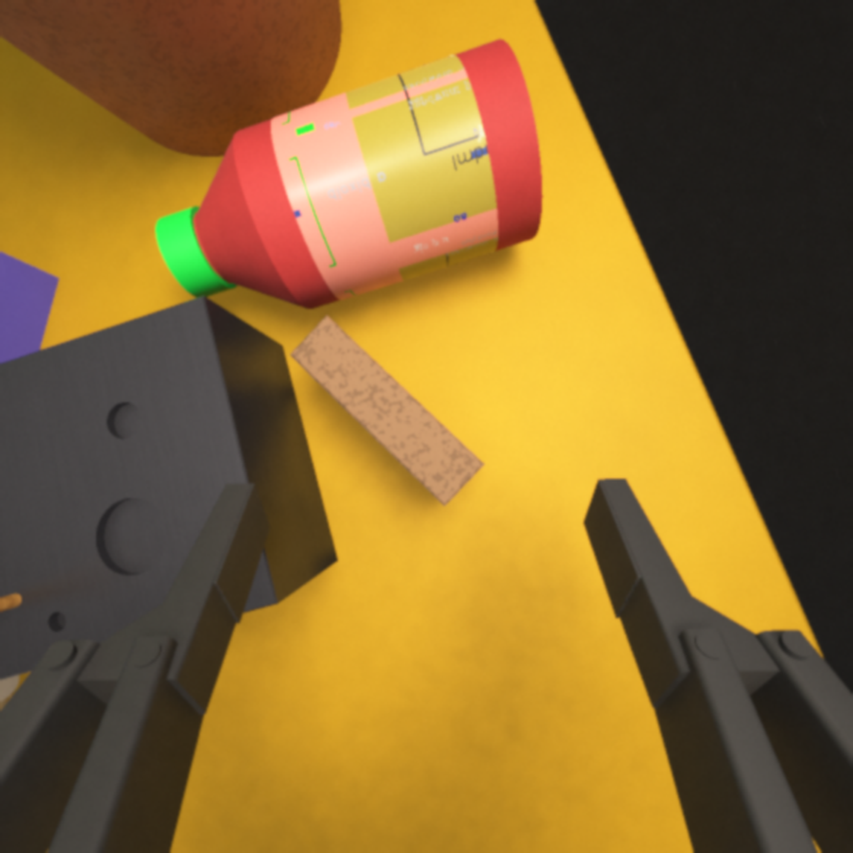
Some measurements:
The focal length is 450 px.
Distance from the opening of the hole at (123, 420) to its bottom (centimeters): 0.3 cm
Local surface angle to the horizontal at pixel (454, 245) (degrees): 81 deg
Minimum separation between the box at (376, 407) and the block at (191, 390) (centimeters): 1.4 cm
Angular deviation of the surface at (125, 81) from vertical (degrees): 11 deg
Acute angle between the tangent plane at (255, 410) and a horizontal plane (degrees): 90 deg
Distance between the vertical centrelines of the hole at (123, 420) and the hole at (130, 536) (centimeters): 3.5 cm
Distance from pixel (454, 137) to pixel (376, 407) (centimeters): 8.4 cm
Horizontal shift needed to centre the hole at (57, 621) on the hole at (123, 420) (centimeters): 6.2 cm
